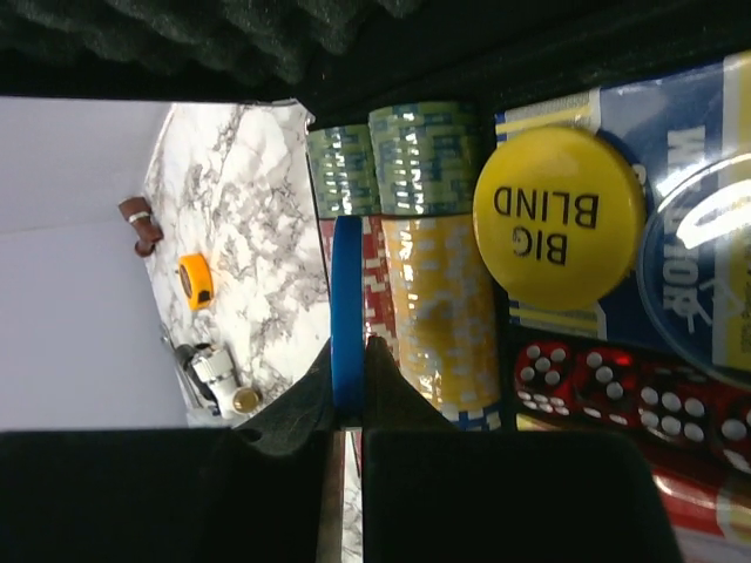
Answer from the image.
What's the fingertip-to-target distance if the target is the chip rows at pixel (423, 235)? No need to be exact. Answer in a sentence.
The straight-line distance between the gripper tips and the chip rows at pixel (423, 235) is 0.04 meters.
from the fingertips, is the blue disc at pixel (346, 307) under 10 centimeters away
Yes.
